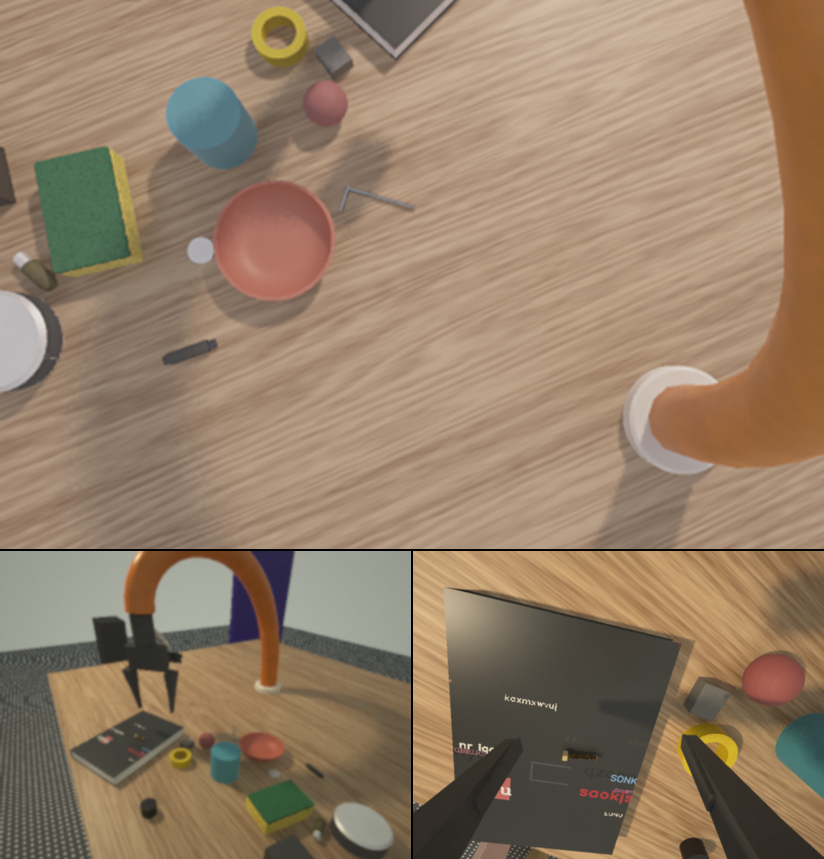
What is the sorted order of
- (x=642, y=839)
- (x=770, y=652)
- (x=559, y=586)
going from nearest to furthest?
1. (x=559, y=586)
2. (x=770, y=652)
3. (x=642, y=839)

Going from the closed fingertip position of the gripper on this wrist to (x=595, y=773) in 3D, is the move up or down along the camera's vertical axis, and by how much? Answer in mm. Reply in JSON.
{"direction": "down", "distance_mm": 40}

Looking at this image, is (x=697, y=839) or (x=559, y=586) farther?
(x=697, y=839)

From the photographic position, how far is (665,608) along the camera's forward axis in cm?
16.9

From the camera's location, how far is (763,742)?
0.22 m

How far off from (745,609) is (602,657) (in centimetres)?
11.5

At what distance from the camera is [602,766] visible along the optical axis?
7.65 inches

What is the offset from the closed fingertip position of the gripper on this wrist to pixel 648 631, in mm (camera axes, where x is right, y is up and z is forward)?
(32, 75, 59)

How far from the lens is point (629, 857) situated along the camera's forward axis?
279mm

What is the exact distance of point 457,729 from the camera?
0.17 metres

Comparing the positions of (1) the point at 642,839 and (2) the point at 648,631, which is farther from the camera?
(1) the point at 642,839

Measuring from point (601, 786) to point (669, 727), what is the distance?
0.08m

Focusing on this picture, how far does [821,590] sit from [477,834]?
0.36 metres

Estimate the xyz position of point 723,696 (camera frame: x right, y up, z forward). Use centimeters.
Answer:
(8.2, 0.6, 18.0)

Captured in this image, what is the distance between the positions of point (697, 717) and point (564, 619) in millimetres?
139

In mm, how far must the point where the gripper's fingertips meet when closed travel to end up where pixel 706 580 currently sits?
138

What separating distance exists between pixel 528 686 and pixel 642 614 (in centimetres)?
9.9

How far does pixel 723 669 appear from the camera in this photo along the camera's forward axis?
0.19 metres

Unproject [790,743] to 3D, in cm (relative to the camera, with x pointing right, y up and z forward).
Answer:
(15.5, -3.5, 20.6)

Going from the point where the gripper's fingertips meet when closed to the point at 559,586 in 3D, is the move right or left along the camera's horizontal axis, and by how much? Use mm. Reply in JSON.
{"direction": "left", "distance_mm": 32}

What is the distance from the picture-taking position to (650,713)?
17.7 centimetres

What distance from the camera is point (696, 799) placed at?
0.25 m

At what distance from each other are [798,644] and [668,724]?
12.2 cm

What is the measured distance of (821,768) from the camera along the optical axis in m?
0.18

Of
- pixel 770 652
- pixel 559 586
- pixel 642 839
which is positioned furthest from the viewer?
pixel 642 839

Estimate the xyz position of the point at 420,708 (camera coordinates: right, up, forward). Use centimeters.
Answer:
(-16.5, -0.3, 19.0)

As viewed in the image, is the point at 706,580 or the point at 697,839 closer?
the point at 706,580
